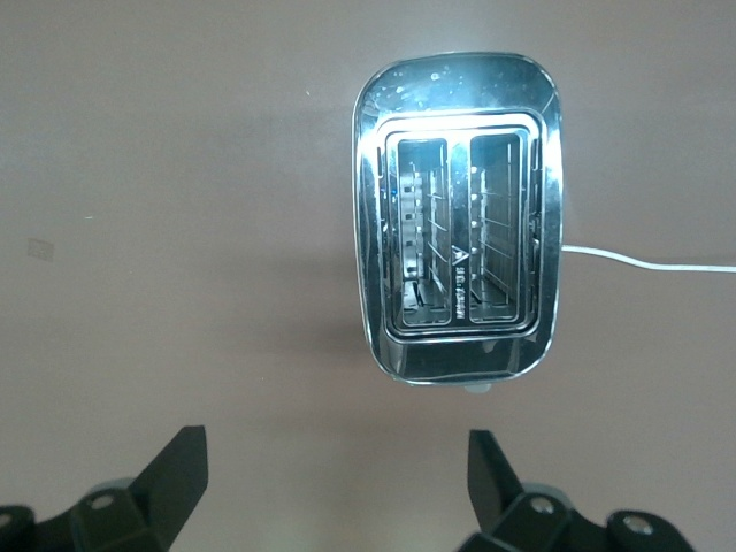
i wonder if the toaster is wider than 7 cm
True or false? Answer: true
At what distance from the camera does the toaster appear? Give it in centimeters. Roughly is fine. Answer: 34
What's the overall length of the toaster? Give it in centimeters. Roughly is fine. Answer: 25
